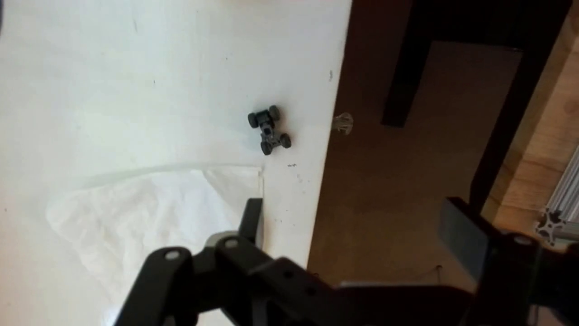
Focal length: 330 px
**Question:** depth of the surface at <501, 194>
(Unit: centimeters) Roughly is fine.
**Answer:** 39 cm

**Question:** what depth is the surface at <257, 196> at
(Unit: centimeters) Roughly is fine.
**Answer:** 30 cm

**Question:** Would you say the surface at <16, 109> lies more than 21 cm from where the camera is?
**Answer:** yes

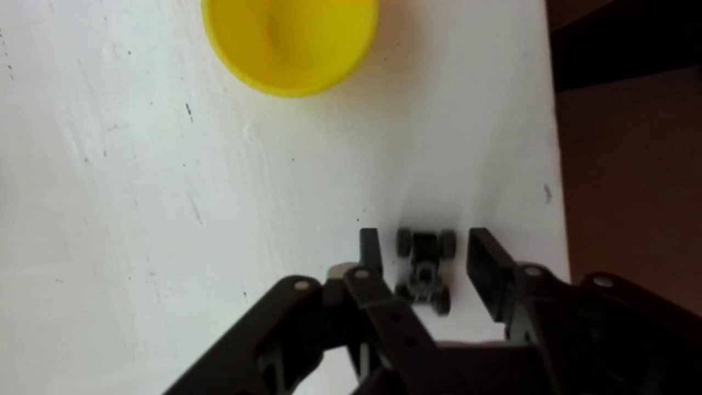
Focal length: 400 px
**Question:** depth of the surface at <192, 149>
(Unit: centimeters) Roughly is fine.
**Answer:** 18 cm

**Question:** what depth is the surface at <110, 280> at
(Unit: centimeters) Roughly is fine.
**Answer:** 19 cm

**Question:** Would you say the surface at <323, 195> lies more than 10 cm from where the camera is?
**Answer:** yes

